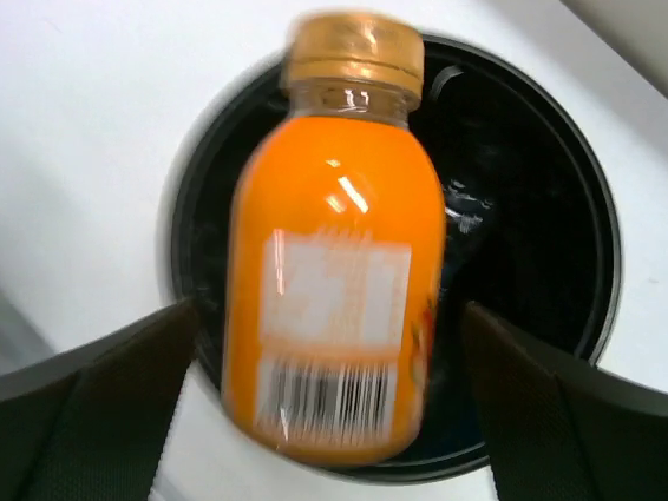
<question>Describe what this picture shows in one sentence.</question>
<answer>An orange bottle with an orange-gold cap and a white label is seen between two dark gripper fingers, above a round black container on a pale surface.</answer>
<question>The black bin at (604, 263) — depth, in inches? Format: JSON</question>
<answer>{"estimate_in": 9}</answer>
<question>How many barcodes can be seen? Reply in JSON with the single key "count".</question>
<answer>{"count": 1}</answer>
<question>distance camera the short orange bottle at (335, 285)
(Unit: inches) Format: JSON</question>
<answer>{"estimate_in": 5}</answer>
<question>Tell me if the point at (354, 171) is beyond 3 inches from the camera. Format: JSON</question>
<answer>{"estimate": true}</answer>
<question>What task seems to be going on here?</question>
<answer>Moving a bottle into or out of a round black container</answer>
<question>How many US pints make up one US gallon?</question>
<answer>8 pints</answer>
